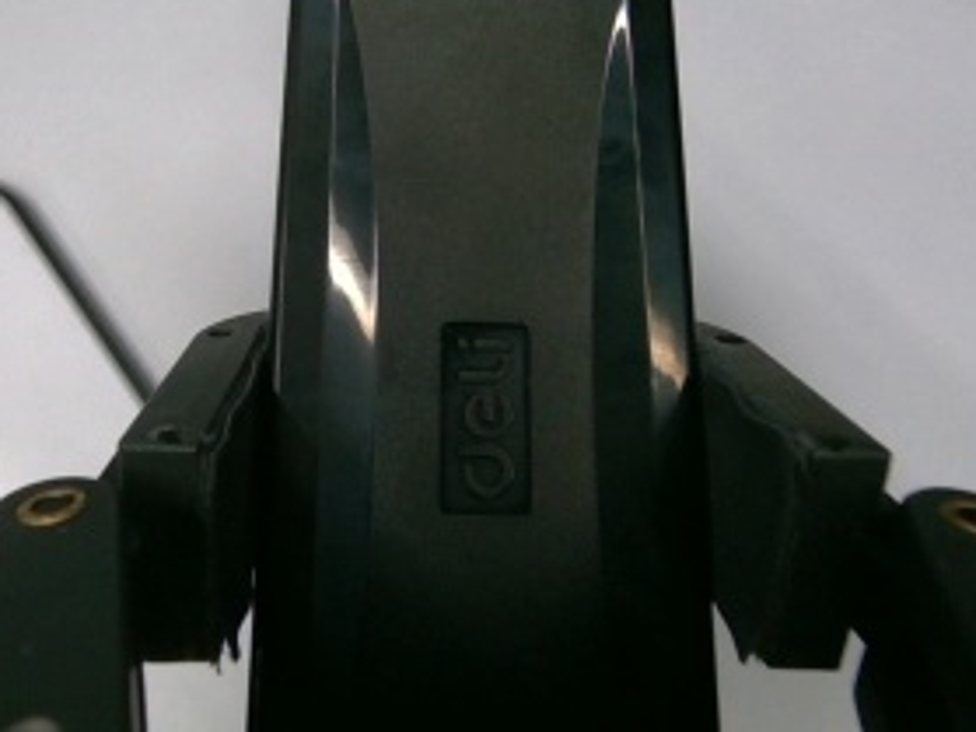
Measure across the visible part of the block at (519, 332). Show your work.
True size ≈ 4.2 cm
Opposite edges: (274, 332), (687, 332)
Size in the image = 687 - 274 = 413 px
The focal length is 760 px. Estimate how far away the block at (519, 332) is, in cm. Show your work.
Distance = focal length · true size / size in the image = 760 · 4.2 / 413 = 7.7 cm
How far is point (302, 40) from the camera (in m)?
0.086
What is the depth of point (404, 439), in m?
0.072
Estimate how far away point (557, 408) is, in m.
0.073
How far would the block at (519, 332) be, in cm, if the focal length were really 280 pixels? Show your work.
Distance = focal length · true size / size in the image = 280 · 4.2 / 413 = 2.8 cm
